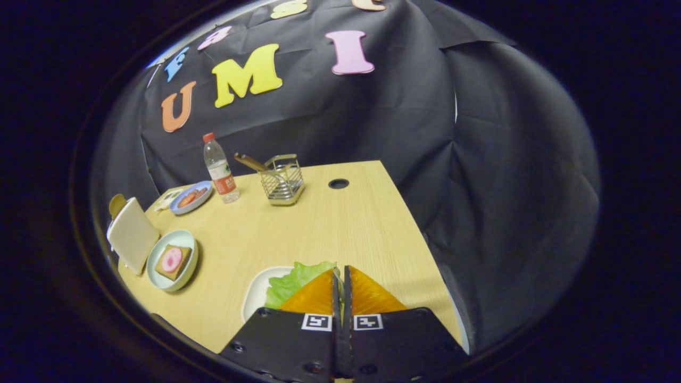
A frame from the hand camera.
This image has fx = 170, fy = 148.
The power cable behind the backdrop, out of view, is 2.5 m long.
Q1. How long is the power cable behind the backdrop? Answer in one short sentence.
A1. The power cable is 2.5 m long.

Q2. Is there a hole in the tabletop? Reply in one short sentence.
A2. Yes, there's a round hole near the far edge of the table.

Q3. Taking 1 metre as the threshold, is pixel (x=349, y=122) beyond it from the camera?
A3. no

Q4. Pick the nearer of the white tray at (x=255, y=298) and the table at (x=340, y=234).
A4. white tray

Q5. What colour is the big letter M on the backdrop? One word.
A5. Yellow

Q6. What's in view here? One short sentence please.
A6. A wooden table with a bottle, a wire basket, some dishes with food and a leafy green item, plus colourful letters on a dark cloth behind.

